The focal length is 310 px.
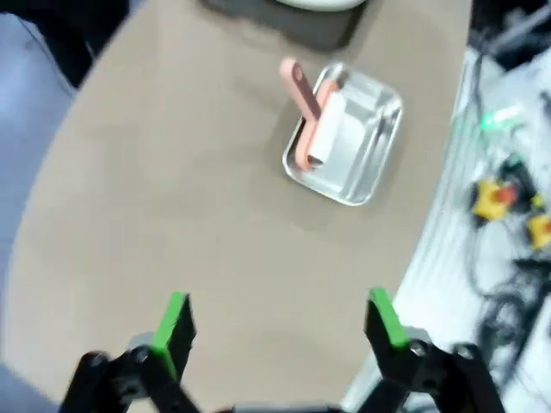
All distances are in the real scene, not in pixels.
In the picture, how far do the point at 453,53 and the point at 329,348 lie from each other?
59.1 centimetres

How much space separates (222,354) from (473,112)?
2.548ft

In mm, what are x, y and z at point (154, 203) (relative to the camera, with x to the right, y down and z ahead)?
(-171, -11, 423)

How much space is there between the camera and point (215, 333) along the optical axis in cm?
42.3

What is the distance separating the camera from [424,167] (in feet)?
1.534

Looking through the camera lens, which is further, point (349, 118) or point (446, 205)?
point (446, 205)

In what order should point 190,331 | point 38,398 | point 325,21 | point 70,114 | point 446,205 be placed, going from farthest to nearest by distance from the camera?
point 38,398, point 446,205, point 325,21, point 70,114, point 190,331

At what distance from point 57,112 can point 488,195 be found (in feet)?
5.451

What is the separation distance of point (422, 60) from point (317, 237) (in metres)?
0.381

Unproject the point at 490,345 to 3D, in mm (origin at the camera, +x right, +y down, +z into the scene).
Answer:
(514, 320, 572)

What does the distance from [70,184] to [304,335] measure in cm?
42.3

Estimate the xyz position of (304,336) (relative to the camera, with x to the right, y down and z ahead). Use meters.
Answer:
(0.043, 0.185, 0.434)

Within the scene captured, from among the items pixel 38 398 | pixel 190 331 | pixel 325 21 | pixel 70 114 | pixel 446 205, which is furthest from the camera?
pixel 38 398

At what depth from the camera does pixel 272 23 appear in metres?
0.458

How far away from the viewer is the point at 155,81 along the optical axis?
1.420 feet

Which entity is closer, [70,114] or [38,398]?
[70,114]

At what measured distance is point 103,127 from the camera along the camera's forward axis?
0.420 m

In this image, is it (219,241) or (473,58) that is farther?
(473,58)

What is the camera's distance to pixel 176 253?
0.423 meters

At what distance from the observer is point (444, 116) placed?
1.573 ft

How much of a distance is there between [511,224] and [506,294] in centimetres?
18.0

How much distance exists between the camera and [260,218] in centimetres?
43.7

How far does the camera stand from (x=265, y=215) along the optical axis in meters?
0.438
